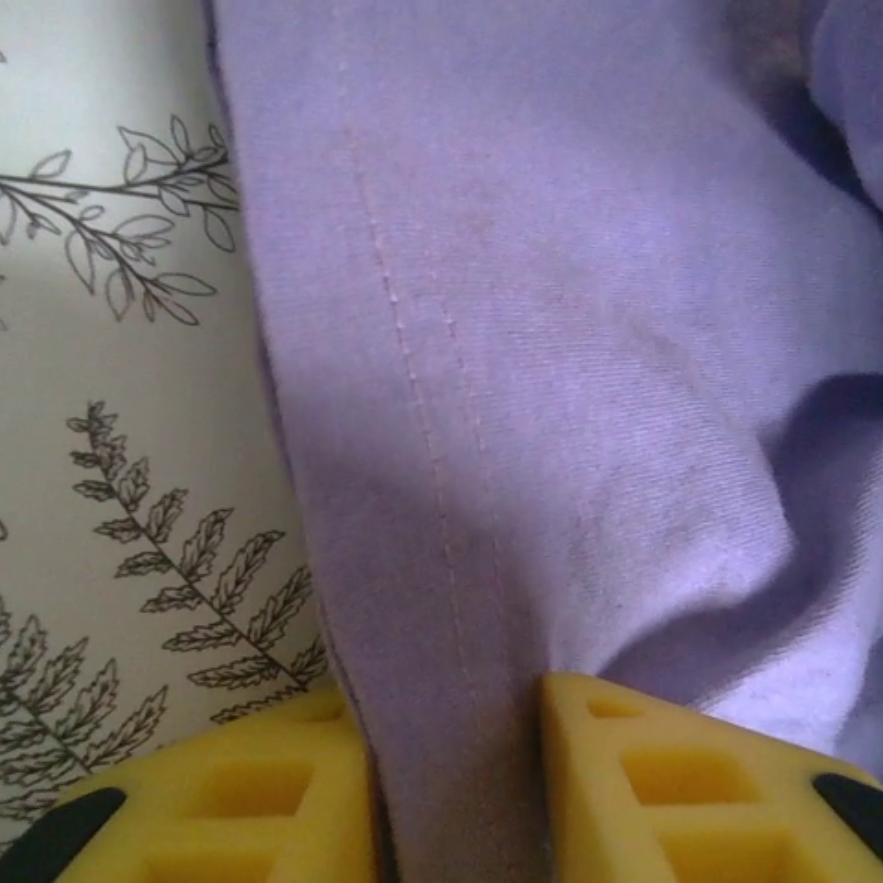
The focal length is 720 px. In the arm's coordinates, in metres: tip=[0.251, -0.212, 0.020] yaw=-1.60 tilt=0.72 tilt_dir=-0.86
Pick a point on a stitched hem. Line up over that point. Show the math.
Stitched hem: at (409, 368)
Where the gripper would land: (468, 704)
Gap right in the image ≈ -0.008 m
Gap up in the image ≈ 0.044 m
Image right, in the arm's axes = (cos(yaw), sin(yaw)) = (cos(-1.60), sin(-1.60)) = (-0.029, -1.000)
Image up, in the arm's axes = (-sin(yaw), cos(yaw)) = (1.000, -0.029)
Move = gap right × image right + gap up × image up = -0.008 × (-0.029, -1.000) + 0.044 × (1.000, -0.029) = (0.044, 0.007) m
New position = tip + move = (0.251, -0.212) + (0.044, 0.007) = (0.295, -0.205) m
Distance to move = √(0.044² + 0.007²) = 0.045 m
Lined up before the move (within 0.02 m)? 0.045 ≥ 0.02, so no
